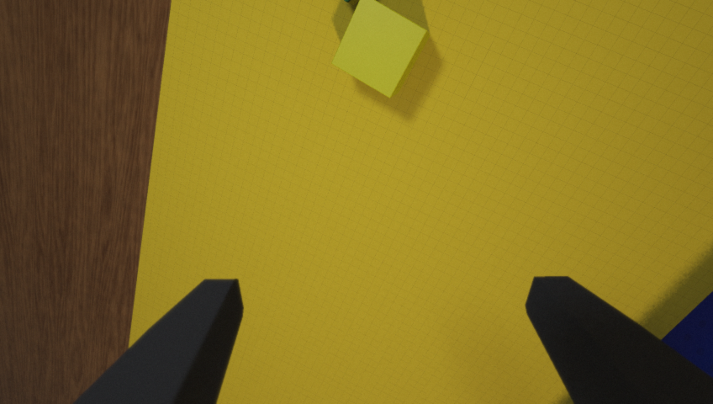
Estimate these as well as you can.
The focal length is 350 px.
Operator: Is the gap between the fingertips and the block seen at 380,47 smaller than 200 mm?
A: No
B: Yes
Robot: A
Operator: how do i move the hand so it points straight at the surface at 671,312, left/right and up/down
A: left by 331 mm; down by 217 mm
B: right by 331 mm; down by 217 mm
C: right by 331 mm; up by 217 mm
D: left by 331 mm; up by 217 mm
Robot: B
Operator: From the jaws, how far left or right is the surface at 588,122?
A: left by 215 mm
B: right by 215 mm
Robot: B
